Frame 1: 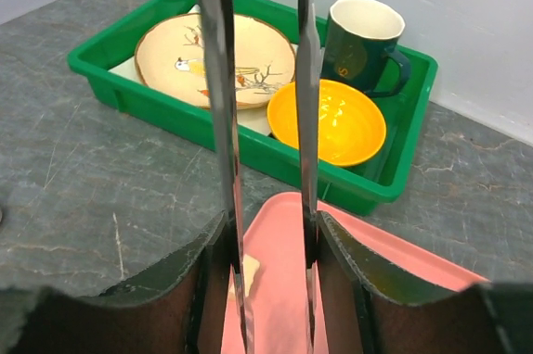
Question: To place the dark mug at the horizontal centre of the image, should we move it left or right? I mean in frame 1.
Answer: Left.

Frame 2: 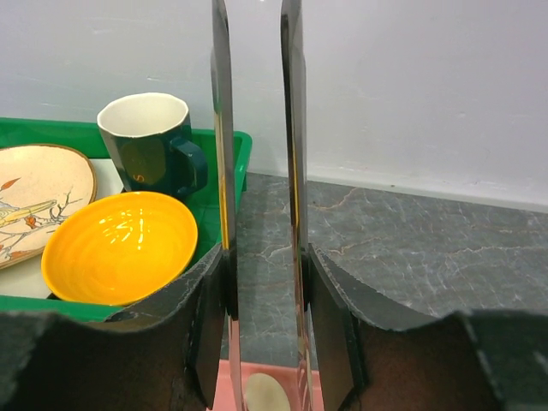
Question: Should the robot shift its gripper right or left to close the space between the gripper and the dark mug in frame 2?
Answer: Left.

